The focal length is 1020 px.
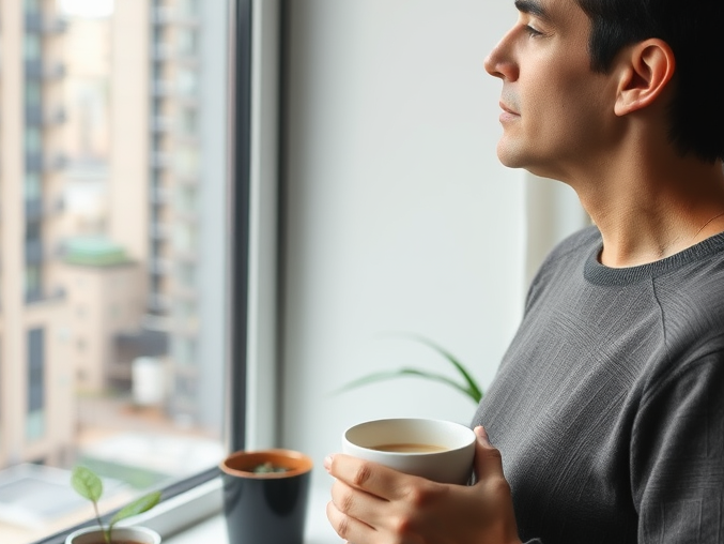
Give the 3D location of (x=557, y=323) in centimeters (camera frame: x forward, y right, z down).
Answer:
(112, 21, 6)

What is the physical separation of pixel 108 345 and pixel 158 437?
22 centimetres

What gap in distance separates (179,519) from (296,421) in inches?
12.6

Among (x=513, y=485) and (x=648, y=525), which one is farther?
(x=513, y=485)

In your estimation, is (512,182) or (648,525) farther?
(512,182)

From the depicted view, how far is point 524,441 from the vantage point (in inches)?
40.2

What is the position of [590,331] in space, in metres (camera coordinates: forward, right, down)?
(1.04, 0.23, 0.06)

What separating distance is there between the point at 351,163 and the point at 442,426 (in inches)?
36.3

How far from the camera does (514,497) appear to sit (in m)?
1.00

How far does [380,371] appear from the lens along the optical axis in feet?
6.12

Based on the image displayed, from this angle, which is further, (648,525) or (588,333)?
(588,333)

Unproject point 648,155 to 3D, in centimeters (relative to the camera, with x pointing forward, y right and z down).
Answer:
(102, 28, -11)

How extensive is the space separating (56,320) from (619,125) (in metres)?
0.94

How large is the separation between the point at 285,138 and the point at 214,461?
2.02ft

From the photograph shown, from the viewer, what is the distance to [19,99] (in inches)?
57.0

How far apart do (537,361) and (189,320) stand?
0.88 m

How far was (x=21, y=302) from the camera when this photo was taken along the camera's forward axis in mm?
1492

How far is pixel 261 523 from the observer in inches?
63.5

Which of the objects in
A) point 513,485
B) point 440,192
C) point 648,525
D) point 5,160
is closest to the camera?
point 648,525

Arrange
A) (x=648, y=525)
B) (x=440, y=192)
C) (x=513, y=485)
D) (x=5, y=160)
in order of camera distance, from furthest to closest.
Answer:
(x=440, y=192) → (x=5, y=160) → (x=513, y=485) → (x=648, y=525)

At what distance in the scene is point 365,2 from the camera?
1.79 meters

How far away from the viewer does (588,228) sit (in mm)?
1307

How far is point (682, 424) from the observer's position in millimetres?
819
